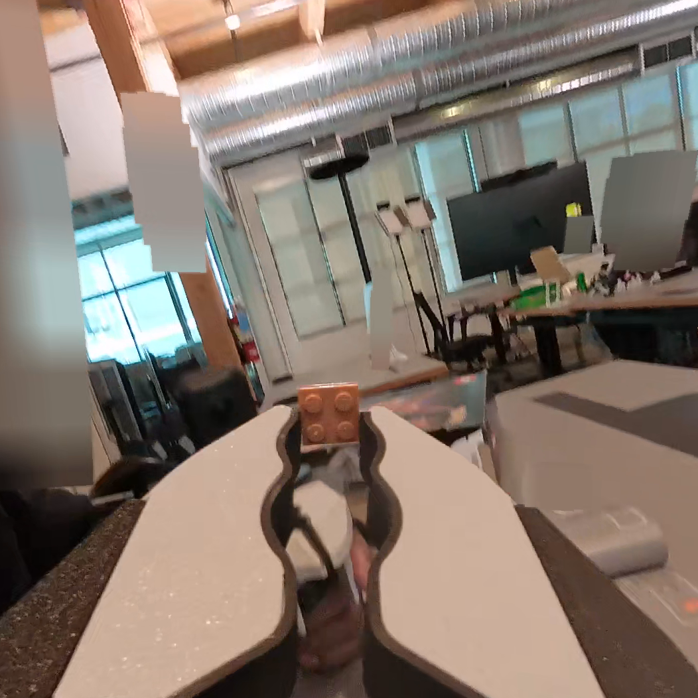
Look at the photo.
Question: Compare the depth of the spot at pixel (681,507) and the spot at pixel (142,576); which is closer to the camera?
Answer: The closer one is the spot at pixel (142,576).

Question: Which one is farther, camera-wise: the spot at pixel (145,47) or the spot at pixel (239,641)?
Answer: My answer is the spot at pixel (145,47).

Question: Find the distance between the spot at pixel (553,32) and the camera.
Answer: Roughly 560.3 centimeters from the viewpoint.

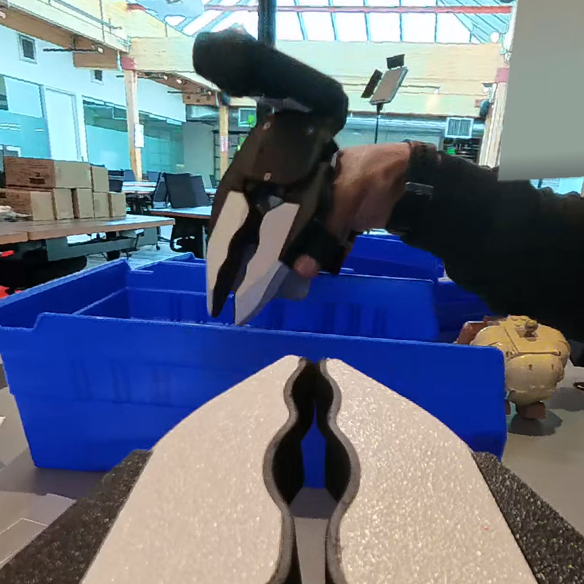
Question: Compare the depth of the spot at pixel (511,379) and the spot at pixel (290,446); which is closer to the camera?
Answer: The closer one is the spot at pixel (290,446).

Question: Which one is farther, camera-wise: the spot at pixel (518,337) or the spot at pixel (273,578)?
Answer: My answer is the spot at pixel (518,337).

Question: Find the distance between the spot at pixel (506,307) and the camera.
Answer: Roughly 46.1 centimeters from the viewpoint.

